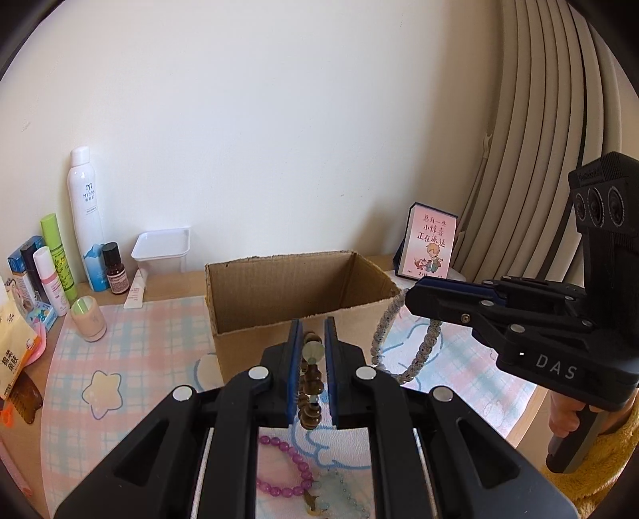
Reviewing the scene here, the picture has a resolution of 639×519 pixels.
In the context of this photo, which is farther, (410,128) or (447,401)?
(410,128)

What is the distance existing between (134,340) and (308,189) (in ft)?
1.240

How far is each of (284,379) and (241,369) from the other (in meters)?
0.126

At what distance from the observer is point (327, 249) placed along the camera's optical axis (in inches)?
20.79

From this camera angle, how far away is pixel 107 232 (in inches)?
11.93

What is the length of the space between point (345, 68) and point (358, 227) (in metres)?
0.339

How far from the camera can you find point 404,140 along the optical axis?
465 millimetres

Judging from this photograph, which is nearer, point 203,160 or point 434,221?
point 203,160

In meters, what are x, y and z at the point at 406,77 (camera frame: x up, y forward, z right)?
(0.402, 0.378, 0.189)

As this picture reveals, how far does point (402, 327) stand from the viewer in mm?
365

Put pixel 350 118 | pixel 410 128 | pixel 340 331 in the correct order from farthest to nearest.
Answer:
pixel 410 128 → pixel 350 118 → pixel 340 331

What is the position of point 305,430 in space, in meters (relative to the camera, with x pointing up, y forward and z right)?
(-0.161, 0.206, -0.011)

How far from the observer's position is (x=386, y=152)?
46.4 cm

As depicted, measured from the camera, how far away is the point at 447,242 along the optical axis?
460mm

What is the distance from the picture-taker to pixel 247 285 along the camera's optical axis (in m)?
0.252

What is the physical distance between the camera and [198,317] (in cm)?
30.9

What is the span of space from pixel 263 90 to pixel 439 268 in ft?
1.521

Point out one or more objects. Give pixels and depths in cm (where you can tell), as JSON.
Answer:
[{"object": "white tub", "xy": [162, 250], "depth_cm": 30.6}, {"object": "brown wooden bead bracelet", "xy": [310, 383]}, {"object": "open cardboard box", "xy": [256, 288], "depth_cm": 25.9}, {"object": "purple bead bracelet", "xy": [292, 467]}, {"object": "small pink cup", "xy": [89, 319]}, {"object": "pale green bead strand", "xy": [340, 491]}]
